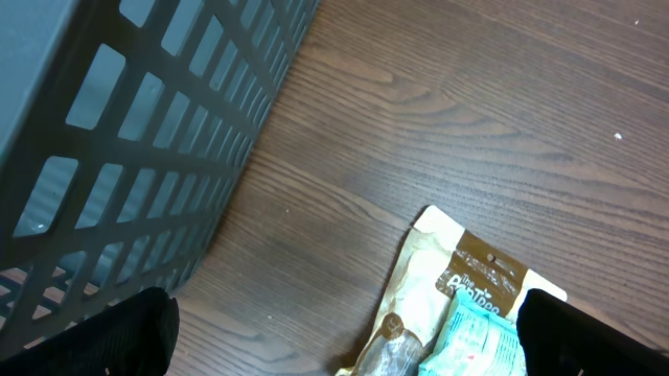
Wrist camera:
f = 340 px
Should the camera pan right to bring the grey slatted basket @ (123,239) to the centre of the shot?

no

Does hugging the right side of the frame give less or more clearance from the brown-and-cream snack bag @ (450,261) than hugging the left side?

less

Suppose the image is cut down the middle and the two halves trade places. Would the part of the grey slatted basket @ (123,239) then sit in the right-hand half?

yes

